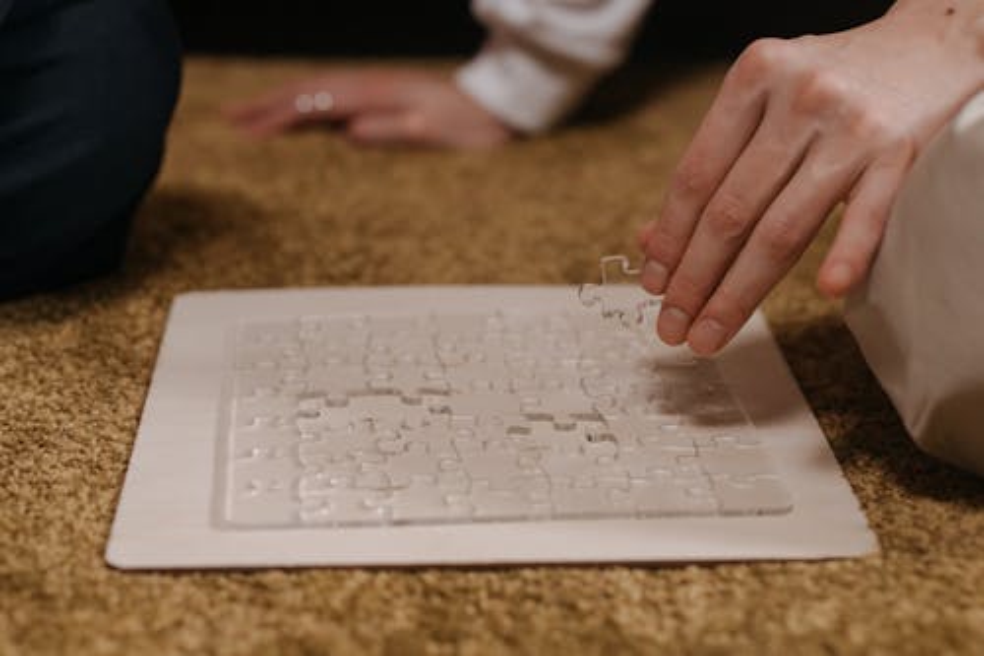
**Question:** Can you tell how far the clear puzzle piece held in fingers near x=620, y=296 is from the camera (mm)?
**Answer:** 718

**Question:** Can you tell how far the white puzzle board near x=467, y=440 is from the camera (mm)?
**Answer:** 619

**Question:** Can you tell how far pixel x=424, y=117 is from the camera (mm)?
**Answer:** 928

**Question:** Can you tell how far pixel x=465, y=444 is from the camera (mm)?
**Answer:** 617

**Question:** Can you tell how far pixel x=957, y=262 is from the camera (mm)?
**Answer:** 569

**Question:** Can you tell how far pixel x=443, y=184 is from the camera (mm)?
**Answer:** 871

